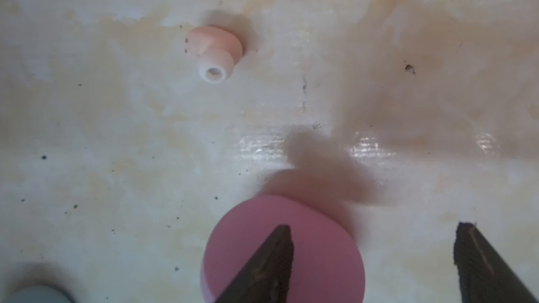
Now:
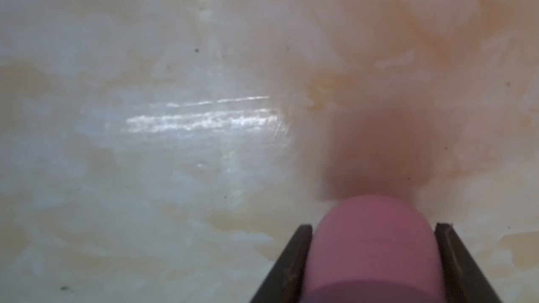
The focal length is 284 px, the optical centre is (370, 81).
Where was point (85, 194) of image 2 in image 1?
out of view
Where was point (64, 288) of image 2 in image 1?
[406, 69]
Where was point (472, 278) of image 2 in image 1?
on the gripper
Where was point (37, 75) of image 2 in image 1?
out of view
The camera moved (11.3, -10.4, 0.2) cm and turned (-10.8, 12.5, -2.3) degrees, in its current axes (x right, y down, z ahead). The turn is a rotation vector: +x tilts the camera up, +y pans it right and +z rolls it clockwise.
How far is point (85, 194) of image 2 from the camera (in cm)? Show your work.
Same point in image 1: out of view, so can't triangulate
Depth by eye ≈ 9.7 cm
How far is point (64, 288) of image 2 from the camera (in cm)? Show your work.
Same point in image 1: (406, 69)
Lens distortion: small, but non-square pixels can throw off triangulation
Depth by eye ≈ 11.4 cm
